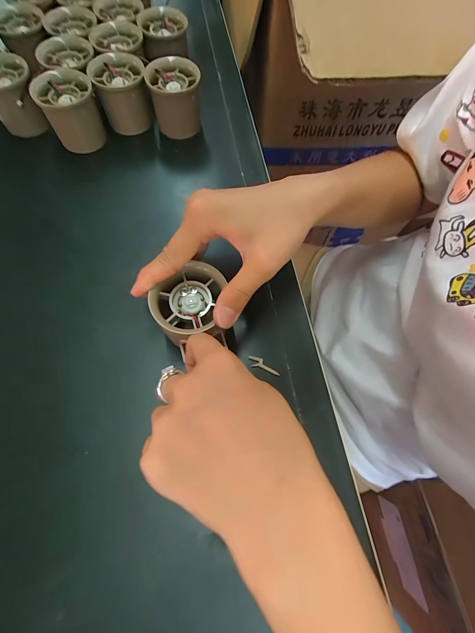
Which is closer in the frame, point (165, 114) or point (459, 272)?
point (459, 272)

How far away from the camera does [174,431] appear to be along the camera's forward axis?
130mm

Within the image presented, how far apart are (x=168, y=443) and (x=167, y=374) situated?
0.044 meters

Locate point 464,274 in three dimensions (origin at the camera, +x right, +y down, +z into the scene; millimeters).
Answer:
(157, -29, 194)

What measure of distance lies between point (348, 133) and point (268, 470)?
1.701 feet

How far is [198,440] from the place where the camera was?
5.00 inches

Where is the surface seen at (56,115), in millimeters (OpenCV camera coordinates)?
(-178, -198, 275)

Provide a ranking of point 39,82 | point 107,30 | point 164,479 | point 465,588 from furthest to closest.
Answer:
point 465,588 > point 107,30 > point 39,82 > point 164,479

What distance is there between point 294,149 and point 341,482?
486 millimetres

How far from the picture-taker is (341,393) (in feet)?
1.174

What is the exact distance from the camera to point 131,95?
0.288 m

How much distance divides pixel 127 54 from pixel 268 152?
0.245m

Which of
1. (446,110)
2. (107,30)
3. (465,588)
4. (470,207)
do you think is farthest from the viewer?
(465,588)

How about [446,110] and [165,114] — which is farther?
[165,114]

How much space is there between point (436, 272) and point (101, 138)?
13.93 inches

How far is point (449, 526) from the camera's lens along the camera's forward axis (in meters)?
0.465

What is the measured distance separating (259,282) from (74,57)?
345 mm

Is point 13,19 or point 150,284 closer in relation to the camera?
point 150,284

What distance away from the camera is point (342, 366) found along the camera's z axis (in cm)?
34.3

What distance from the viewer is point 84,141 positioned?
303 mm

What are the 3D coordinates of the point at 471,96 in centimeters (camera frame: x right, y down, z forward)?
(18.3, -17.2, 21.9)

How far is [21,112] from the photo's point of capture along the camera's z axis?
0.964 feet

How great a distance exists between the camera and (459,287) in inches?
7.58
